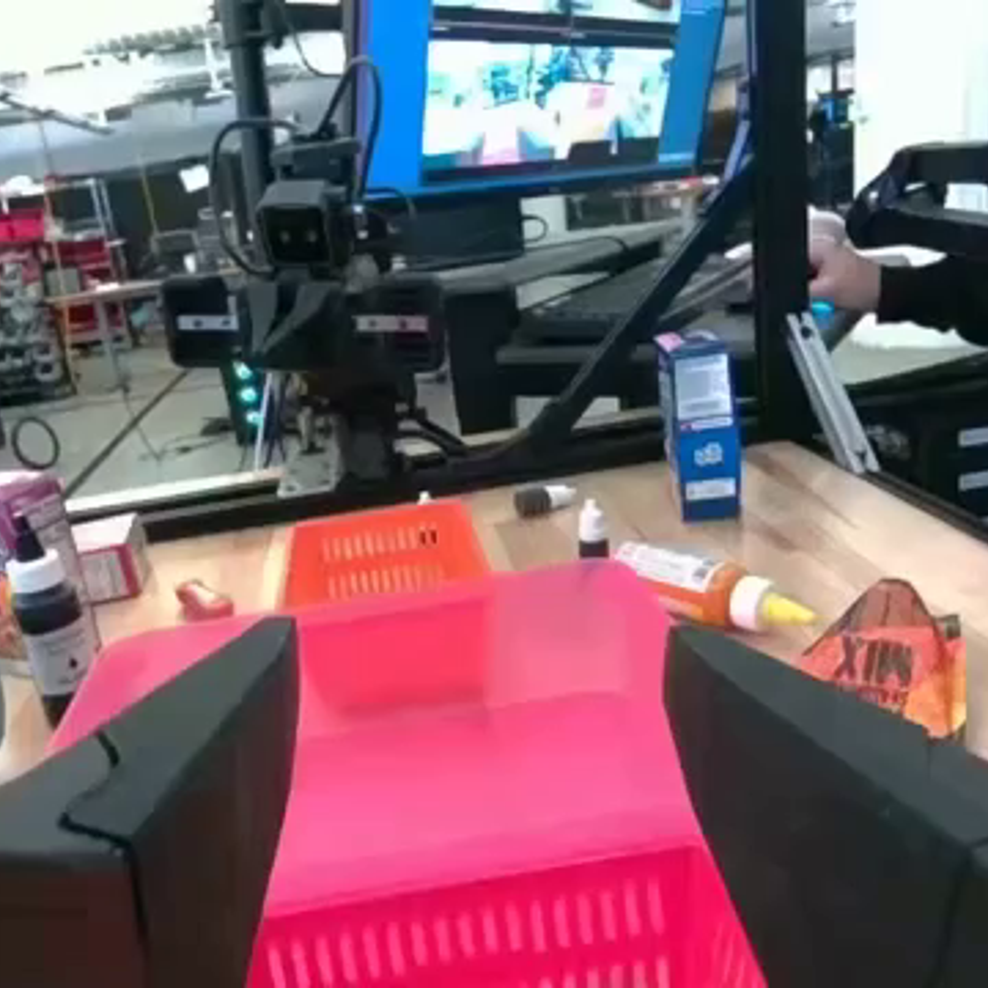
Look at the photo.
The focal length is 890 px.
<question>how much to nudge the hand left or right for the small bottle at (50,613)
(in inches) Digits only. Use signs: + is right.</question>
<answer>-7.8</answer>
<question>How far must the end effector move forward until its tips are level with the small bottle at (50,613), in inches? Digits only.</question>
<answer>12.9</answer>
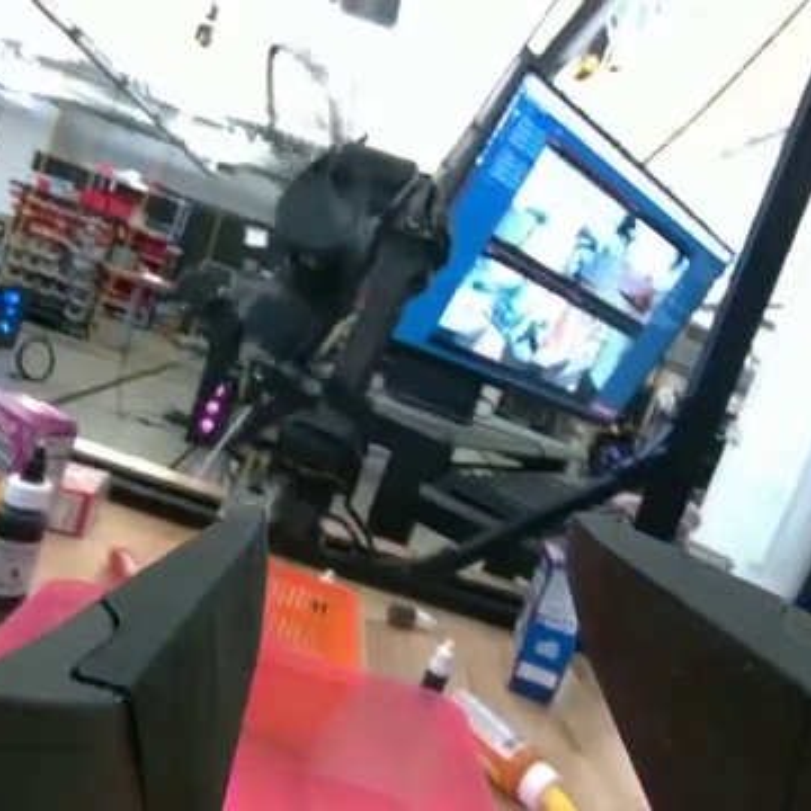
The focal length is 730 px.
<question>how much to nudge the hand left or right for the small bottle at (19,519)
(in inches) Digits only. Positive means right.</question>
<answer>-8.6</answer>
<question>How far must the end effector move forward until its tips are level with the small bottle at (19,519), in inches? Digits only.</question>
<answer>11.9</answer>
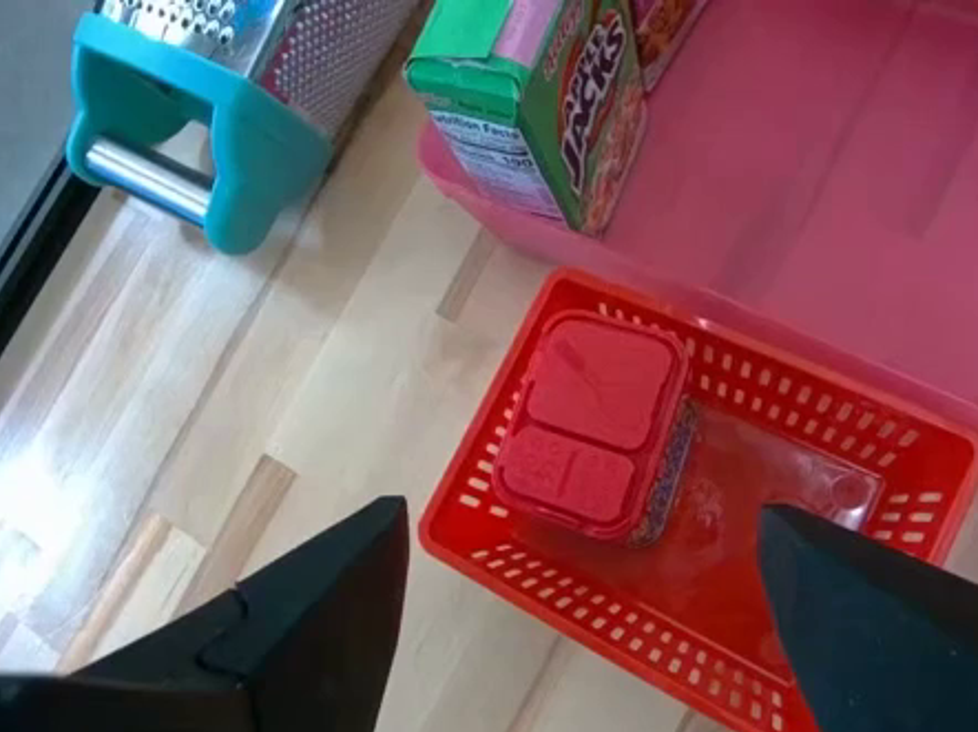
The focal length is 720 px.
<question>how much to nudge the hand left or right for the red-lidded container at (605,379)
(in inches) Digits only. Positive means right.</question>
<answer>+0.6</answer>
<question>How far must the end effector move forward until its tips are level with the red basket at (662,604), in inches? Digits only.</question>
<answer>5.5</answer>
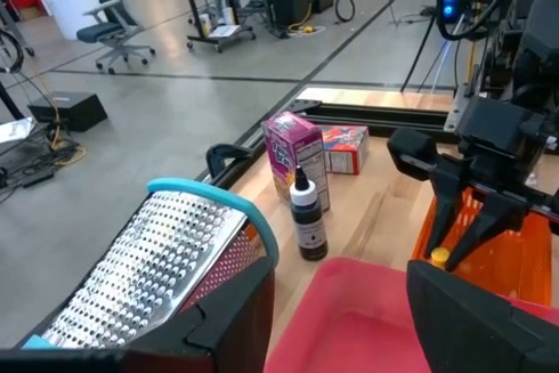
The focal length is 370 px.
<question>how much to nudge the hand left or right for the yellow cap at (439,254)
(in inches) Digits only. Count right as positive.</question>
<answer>+4.1</answer>
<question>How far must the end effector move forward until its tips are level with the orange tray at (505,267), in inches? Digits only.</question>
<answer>9.6</answer>
